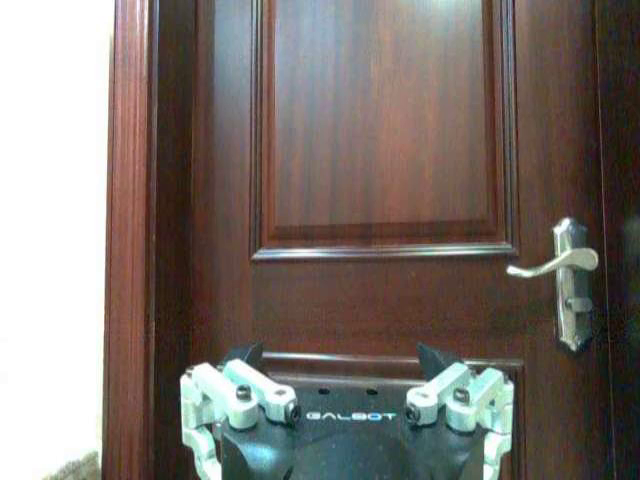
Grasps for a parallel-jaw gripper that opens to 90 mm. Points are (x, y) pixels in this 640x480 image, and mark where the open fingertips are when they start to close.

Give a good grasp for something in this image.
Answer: [[541, 250], [544, 280]]

